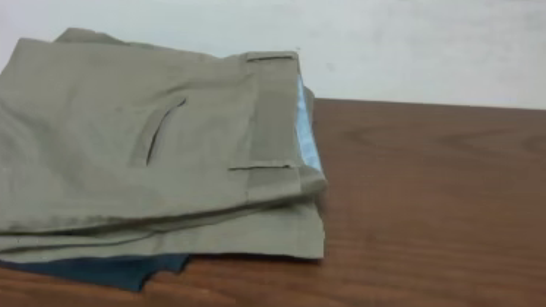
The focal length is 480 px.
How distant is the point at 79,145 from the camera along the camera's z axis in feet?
1.227

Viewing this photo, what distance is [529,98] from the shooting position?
0.588m

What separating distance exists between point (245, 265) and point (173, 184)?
0.077m

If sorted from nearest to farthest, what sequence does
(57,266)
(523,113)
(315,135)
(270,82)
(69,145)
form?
(57,266) → (69,145) → (270,82) → (315,135) → (523,113)

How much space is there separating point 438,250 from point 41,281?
0.286 metres

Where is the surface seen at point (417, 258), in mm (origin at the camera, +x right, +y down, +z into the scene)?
(112, 81, 352)

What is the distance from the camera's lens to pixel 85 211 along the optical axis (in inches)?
13.19

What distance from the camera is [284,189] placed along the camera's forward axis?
34.1 cm

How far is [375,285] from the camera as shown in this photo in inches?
12.88

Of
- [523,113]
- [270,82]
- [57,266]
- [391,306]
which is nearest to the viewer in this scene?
[391,306]

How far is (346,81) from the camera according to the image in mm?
601

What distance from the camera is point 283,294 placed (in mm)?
322

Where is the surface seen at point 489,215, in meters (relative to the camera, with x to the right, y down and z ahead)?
(0.191, 0.055, 0.398)

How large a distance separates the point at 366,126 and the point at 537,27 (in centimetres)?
24.4

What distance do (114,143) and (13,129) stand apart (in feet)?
0.253

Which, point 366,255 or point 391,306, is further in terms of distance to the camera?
point 366,255

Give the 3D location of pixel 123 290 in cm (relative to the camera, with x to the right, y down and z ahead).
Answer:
(-9.9, 9.2, 32.9)

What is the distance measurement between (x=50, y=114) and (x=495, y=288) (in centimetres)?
36.9

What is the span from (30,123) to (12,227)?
9.4 cm

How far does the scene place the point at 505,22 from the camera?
54.7cm

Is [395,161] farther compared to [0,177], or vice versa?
[395,161]

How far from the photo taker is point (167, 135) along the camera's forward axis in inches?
15.43

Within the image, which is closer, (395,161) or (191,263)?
(191,263)
